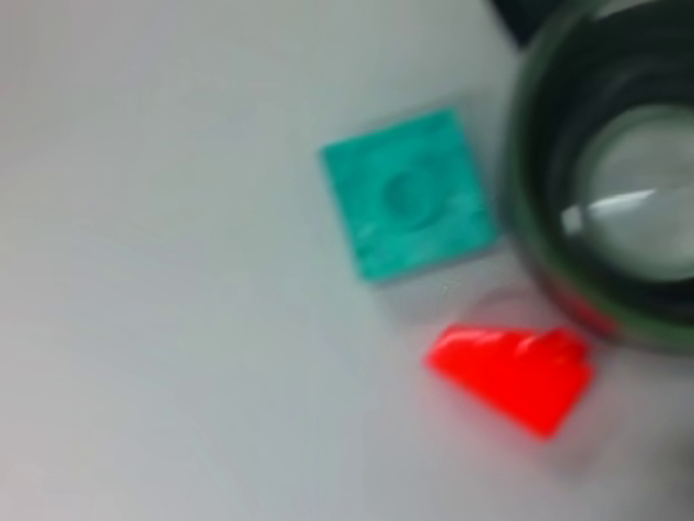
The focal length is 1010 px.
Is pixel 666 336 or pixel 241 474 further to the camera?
pixel 241 474

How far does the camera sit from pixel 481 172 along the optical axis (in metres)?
0.24

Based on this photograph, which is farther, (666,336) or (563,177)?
(563,177)

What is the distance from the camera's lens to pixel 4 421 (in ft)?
0.80

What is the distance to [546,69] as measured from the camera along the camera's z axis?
0.685 feet

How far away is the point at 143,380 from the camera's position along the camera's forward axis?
0.24 meters

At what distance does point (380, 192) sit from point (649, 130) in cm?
6.4

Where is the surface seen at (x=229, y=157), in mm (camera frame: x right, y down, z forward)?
(-28, -24, 244)

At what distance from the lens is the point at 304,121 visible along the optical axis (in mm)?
243

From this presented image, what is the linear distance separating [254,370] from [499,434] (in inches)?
2.31

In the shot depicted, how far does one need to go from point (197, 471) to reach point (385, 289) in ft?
0.20

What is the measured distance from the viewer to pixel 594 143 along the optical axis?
233 millimetres

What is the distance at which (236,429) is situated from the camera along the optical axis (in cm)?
23.7

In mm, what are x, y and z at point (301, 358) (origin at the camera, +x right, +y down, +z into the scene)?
(-11, 23, 237)

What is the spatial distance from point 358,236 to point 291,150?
2.7cm

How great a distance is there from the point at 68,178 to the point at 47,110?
0.057 feet

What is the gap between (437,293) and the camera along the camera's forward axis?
235 mm

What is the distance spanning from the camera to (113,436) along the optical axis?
0.24 m

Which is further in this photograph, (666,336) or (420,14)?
(420,14)

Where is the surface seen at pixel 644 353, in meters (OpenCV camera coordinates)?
(0.068, 0.021, 0.230)
